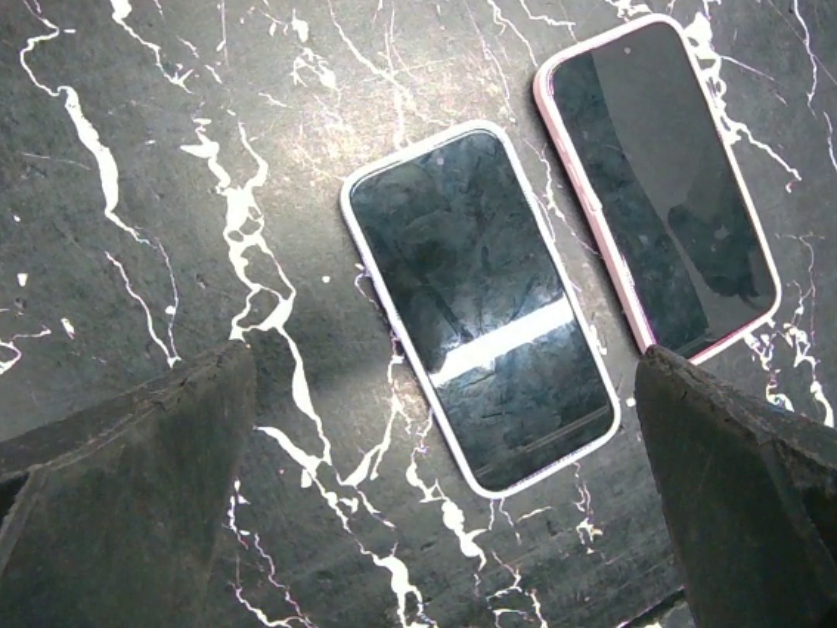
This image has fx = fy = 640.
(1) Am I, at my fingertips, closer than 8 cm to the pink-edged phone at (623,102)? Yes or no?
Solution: no
